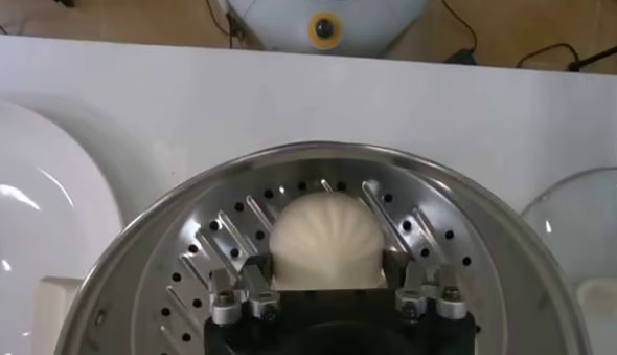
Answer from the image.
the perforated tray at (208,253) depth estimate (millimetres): 253
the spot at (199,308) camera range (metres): 0.257
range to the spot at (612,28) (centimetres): 115.1
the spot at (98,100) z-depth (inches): 15.2
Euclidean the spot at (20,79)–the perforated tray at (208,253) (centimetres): 31.6
